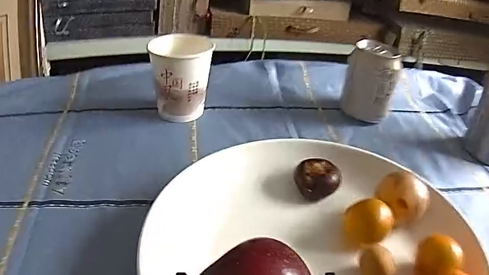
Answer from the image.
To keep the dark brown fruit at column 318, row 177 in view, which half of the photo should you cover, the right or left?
Left
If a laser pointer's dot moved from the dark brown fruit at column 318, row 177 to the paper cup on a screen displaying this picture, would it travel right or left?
Left
